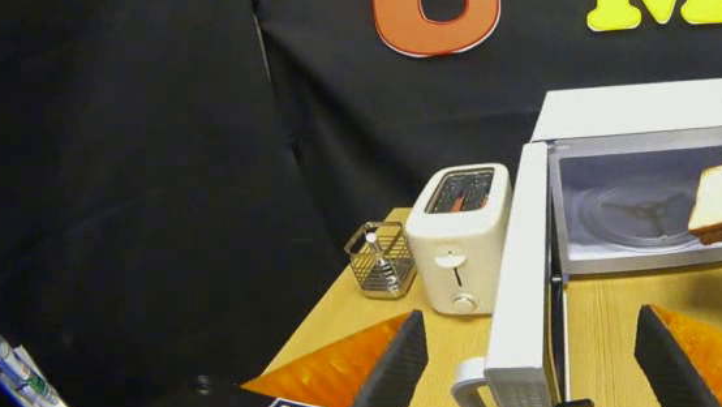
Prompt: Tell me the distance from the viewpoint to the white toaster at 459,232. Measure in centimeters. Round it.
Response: The camera is 46 cm from the white toaster at 459,232.

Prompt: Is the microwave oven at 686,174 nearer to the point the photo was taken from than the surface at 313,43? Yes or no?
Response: yes

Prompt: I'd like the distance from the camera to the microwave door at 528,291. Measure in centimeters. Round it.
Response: 22 cm or so.

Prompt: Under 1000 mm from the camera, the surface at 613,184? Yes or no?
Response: yes

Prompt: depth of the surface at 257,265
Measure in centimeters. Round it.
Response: Roughly 93 cm from the viewpoint.

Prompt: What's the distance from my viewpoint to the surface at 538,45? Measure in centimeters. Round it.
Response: It's roughly 69 cm from the lens.

